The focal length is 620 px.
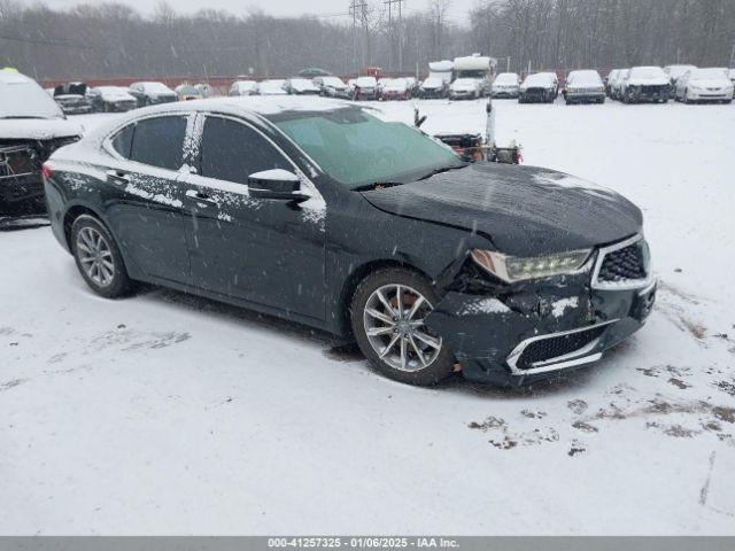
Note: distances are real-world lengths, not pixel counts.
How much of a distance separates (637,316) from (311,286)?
1.98 m

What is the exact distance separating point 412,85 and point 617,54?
37.2m

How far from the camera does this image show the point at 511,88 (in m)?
29.6

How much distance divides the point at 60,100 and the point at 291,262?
30.2 meters

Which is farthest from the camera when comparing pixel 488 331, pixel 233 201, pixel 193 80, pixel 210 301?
pixel 193 80

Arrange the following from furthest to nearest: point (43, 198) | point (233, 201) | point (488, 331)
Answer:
1. point (43, 198)
2. point (233, 201)
3. point (488, 331)

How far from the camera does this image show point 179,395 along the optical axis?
12.1ft

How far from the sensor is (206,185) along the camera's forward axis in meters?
4.36

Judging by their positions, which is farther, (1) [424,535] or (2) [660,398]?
(2) [660,398]

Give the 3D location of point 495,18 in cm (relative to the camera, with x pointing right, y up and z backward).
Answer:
(1445, 2897, -6994)

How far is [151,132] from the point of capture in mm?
4840

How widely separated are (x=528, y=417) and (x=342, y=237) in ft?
4.84

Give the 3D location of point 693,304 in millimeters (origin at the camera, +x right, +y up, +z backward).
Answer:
(2555, -230, -4863)

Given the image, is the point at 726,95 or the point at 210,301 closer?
the point at 210,301

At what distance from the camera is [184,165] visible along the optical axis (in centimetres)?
454

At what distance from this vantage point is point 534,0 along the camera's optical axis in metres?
65.4

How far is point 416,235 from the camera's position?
11.4ft

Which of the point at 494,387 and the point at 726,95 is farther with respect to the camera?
the point at 726,95

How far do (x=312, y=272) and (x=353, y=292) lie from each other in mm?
288

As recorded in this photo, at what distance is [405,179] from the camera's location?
164 inches

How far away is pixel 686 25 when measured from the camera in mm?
54625

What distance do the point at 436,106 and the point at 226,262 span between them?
80.8 ft

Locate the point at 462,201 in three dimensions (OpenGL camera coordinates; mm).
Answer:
(559, 437, -3656)
